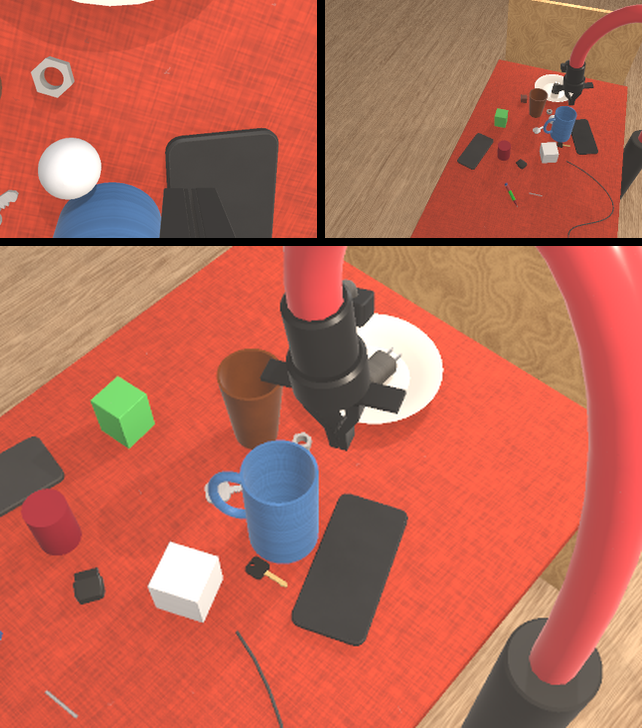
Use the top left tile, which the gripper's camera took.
the phone at pixel (x=233, y=178) to the spot at pixel (x=65, y=45) straight line = 5.3 inches
the ball at pixel (x=69, y=168) to the nut at pixel (x=46, y=85) dist = 1.9 inches
real distance the spot at pixel (x=180, y=137) to the spot at pixel (x=133, y=63) = 2.1 inches
the ball at pixel (x=69, y=168)/the phone at pixel (x=233, y=178) farther from lens = the phone
